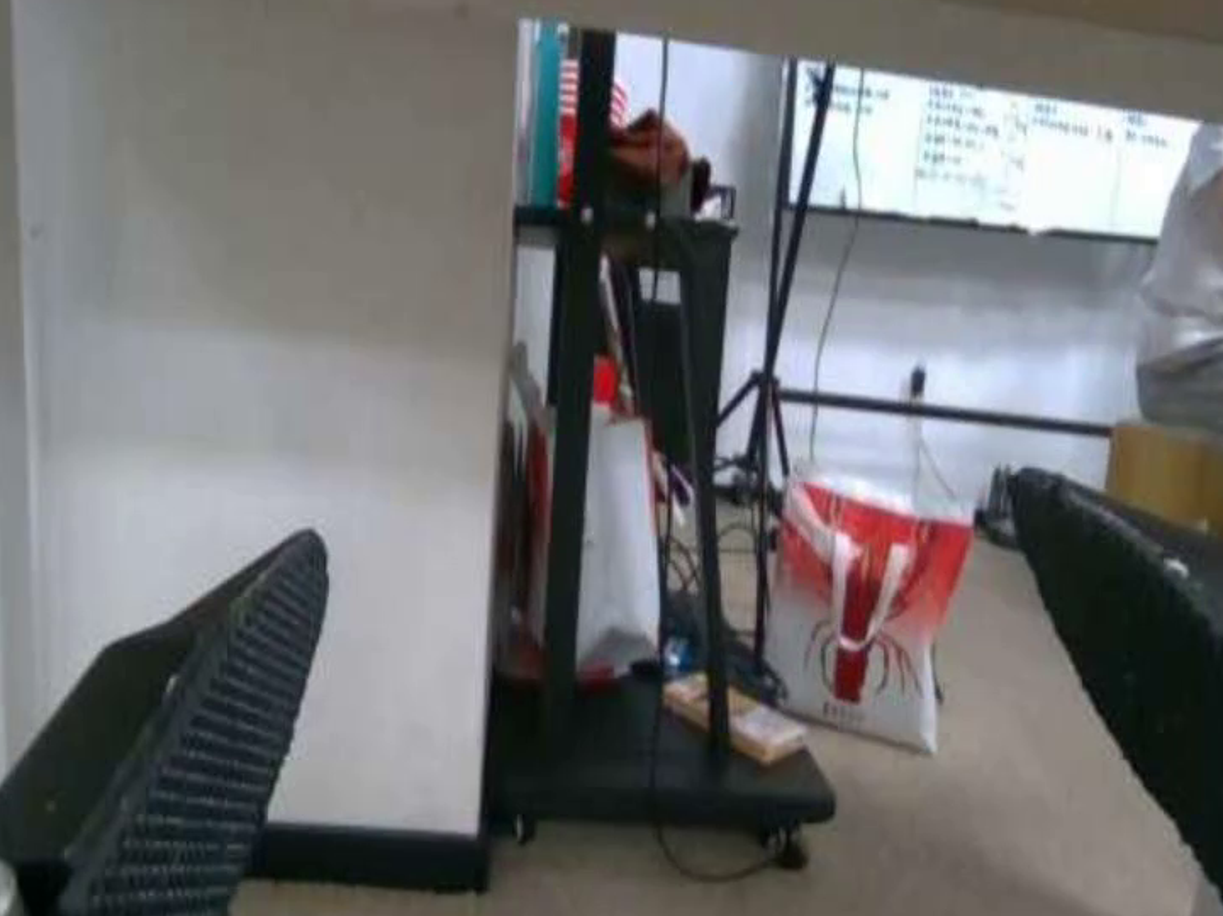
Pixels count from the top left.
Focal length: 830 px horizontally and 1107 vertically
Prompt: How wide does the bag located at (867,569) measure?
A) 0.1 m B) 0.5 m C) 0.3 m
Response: C

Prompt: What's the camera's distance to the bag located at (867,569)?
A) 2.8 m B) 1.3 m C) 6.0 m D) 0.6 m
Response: B

